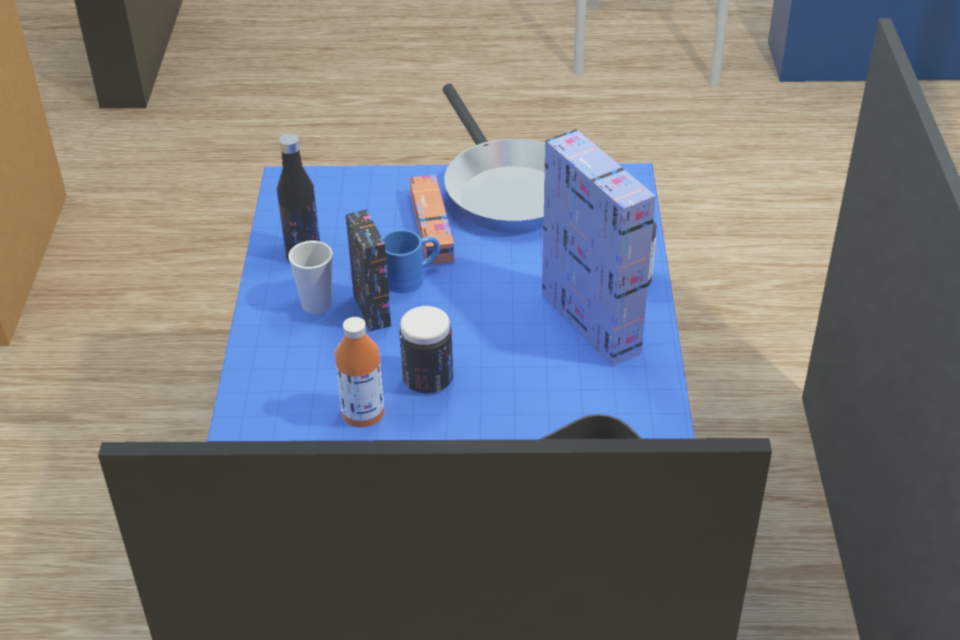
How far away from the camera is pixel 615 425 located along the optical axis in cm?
193.2

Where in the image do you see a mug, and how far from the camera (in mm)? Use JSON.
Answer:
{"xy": [406, 259], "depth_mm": 2163}

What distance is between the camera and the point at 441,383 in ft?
6.64

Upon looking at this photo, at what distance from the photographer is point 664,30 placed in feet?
13.20

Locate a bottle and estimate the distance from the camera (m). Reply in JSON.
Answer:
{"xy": [295, 197], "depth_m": 2.172}

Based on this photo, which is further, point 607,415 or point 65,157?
point 65,157

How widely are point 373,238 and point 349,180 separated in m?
0.42

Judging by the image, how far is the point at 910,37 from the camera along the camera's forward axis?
12.152 ft

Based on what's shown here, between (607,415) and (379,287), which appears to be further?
(379,287)

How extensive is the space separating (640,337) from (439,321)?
0.31m

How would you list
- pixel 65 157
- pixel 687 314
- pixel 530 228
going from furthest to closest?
pixel 65 157, pixel 687 314, pixel 530 228

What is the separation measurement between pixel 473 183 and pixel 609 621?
0.99 metres

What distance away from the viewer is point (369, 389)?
1941 mm

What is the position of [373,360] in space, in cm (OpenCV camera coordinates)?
(-14.9, 5.7, 191.4)

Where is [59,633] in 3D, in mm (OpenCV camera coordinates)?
(-759, 566, 2464)

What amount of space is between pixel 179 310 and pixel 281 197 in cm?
102.4

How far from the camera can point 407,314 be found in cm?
199.6

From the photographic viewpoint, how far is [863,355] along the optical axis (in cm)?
239.3

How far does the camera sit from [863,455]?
239.7cm
